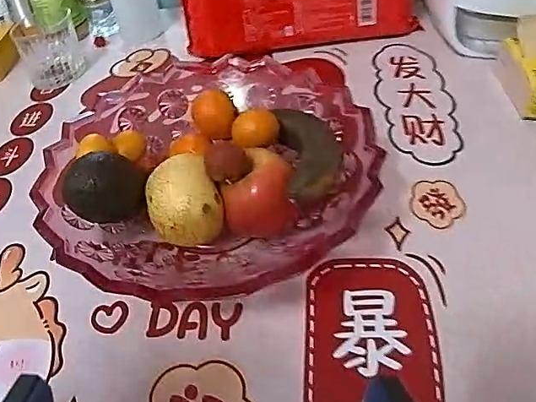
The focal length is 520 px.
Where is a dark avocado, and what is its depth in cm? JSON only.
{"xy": [104, 187], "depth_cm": 38.1}
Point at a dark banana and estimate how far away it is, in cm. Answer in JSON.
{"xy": [316, 158], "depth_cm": 37.3}
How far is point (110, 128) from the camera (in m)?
0.47
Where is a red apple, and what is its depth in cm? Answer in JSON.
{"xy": [262, 198], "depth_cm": 37.5}
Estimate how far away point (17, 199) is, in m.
0.50
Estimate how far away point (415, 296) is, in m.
0.36
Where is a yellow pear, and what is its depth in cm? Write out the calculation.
Location: (181, 200)
Endpoints: (163, 161), (203, 246)
Size in pixels = sqrt((203 - 163)^2 + (246 - 161)^2) = 94 px
True size ≈ 7.1 cm
Distance from the camera = focal length * true size / size in pixels = 520 * 7.1 / 94 = 39.3 cm
